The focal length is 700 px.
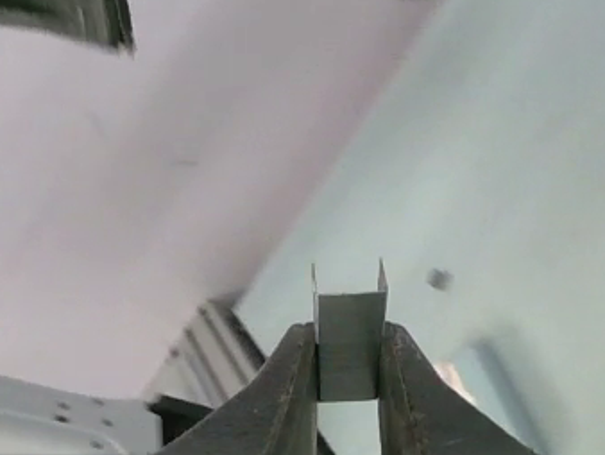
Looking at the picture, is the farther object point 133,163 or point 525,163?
point 133,163

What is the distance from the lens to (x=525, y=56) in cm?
59.4

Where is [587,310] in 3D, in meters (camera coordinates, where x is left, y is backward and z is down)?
(-0.184, -0.435, 0.053)

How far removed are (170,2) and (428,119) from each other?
0.881ft

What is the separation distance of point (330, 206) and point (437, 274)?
7.77 inches

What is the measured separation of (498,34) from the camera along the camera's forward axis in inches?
25.16

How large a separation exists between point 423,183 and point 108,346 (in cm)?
40.3

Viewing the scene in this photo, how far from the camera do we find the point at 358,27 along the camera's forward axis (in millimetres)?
765

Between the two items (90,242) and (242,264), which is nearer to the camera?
(90,242)

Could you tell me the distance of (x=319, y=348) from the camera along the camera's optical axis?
13.9 cm

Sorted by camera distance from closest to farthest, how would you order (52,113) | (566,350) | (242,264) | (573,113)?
1. (566,350)
2. (573,113)
3. (52,113)
4. (242,264)

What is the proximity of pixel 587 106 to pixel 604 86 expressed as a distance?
0.061ft

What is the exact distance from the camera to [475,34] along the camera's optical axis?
2.189 ft

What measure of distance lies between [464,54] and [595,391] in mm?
372

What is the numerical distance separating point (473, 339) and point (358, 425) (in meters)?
0.120

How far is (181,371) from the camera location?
798mm

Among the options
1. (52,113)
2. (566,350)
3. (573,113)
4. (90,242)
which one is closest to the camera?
(566,350)

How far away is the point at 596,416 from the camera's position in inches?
15.60

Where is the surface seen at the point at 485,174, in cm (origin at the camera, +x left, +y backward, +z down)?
(-15.0, -56.6, -4.3)

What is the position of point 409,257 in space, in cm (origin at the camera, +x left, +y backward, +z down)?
(-9.1, -59.3, 2.5)

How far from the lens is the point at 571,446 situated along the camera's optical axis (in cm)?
40.0

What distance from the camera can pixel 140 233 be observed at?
2.483 feet

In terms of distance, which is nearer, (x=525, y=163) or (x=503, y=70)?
(x=525, y=163)
